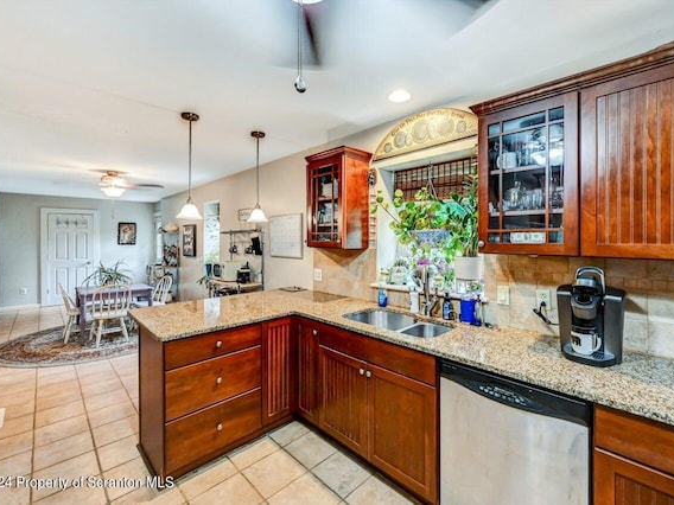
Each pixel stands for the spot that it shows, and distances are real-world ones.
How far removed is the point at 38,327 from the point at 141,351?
4.81 m

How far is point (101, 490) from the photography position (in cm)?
189

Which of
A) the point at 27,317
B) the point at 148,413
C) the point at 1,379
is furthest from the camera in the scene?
the point at 27,317

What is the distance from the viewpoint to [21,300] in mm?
7024

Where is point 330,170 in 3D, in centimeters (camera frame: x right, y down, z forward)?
(-5, -71, 284)

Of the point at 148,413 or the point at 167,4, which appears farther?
the point at 148,413

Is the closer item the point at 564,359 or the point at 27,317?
the point at 564,359

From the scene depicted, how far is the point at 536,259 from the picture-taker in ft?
6.19

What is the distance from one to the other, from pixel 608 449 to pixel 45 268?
30.8ft

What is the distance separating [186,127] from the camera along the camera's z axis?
9.93 ft

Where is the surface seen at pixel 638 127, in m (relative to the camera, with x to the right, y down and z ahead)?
(1.24, -0.51, 1.30)

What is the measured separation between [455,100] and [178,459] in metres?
2.88

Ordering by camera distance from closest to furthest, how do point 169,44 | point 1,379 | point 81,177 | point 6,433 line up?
point 169,44 < point 6,433 < point 1,379 < point 81,177

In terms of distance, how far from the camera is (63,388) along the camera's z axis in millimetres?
3185

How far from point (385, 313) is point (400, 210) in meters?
0.87

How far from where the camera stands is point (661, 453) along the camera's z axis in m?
1.03

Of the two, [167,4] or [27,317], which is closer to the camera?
[167,4]

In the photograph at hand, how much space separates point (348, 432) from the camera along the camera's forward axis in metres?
2.07

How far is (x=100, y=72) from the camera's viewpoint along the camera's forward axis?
206 centimetres

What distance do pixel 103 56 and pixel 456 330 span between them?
2.57 m

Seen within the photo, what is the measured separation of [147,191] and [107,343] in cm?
336

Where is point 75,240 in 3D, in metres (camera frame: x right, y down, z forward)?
(-5.84, -0.28, 7.54)

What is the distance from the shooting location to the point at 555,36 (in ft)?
5.28
